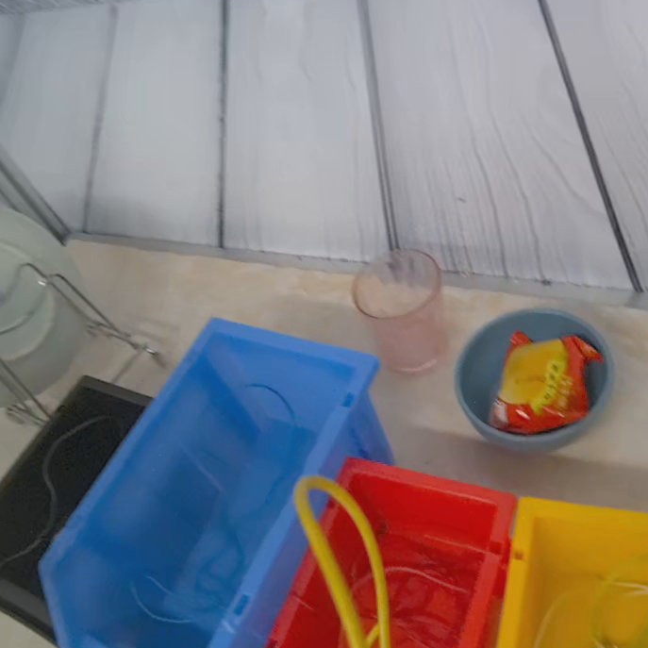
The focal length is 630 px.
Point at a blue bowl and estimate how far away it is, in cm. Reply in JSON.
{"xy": [542, 324], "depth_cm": 50.7}
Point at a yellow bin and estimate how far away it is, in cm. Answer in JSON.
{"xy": [573, 543], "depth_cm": 38.0}
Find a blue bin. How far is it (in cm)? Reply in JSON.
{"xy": [172, 563], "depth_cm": 48.3}
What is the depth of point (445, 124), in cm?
50.3
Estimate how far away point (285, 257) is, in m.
0.679
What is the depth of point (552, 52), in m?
0.431
